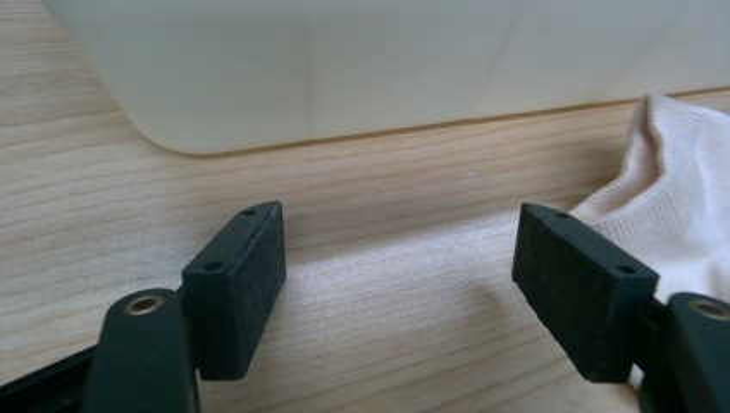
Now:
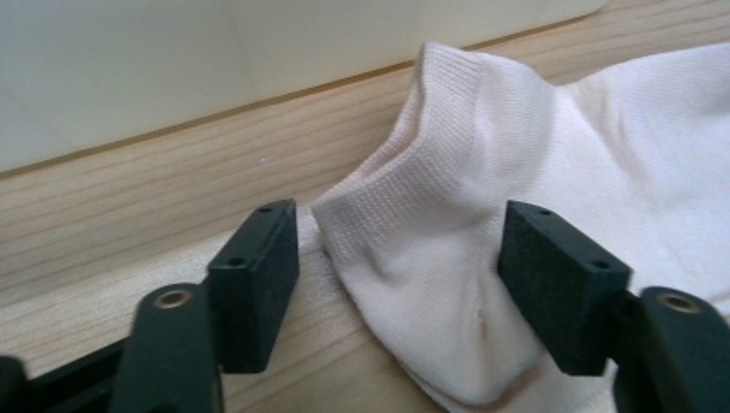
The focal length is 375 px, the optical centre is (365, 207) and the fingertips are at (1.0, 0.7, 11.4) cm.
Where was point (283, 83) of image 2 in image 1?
[495, 106]
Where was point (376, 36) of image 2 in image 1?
[589, 77]
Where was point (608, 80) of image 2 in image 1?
out of view
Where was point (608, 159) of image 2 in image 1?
out of view
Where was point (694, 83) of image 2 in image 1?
out of view
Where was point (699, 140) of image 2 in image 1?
out of view
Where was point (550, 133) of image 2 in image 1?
out of view
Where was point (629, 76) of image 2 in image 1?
out of view
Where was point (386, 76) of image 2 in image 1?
[571, 114]
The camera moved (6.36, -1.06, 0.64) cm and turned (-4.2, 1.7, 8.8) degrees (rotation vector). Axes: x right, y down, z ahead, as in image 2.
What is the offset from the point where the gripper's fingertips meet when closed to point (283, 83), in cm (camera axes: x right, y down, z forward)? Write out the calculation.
Match in image 1: (495, 106)
Lens distortion: small
Without the rotation = (495, 106) rotated by (4.2, -1.7, -8.8) degrees = (466, 59)
Parallax in x = 466 - 283 = 183 px
Pixels from centre = 466 - 365 = 101 px
Depth = (focal length * move right - pixels from centre * move ahead) / parallax = (375 * 6.36 - 101 * 0.64) / 183 = (2385 - 64.64) / 183 = 2320.36 / 183 = 12.7 cm
Right of the camera = (x - centre x) * depth / focal length = (283 - 365) * 12.7 / 375 = -2.8 cm
Down from the camera = (y - centre y) * depth / focal length = (83 - 207) * 12.7 / 375 = -4.2 cm
Offset = (right, down, depth) - fingertips = (-2.8, -4.2, 12.7) - (1.0, 0.7, 11.4) = (-3.8, -4.9, 1.3) cm
Between the fingers? no
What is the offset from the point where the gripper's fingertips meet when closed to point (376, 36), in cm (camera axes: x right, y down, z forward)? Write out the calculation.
Match in image 1: (589, 77)
Lens distortion: small
Without the rotation = (589, 77) rotated by (4.2, -1.7, -8.8) degrees = (556, 15)
Parallax in x = 556 - 376 = 180 px
Pixels from centre = 556 - 365 = 191 px
Depth = (focal length * move right - pixels from centre * move ahead) / parallax = (375 * 6.36 - 191 * 0.64) / 180 = (2385 - 122.24) / 180 = 2262.76 / 180 = 12.6 cm
Right of the camera = (x - centre x) * depth / focal length = (376 - 365) * 12.6 / 375 = 0.4 cm
Down from the camera = (y - centre y) * depth / focal length = (36 - 207) * 12.6 / 375 = -5.7 cm
Offset = (right, down, depth) - fingertips = (0.4, -5.7, 12.6) - (1.0, 0.7, 11.4) = (-0.6, -6.4, 1.2) cm
Between the fingers? no
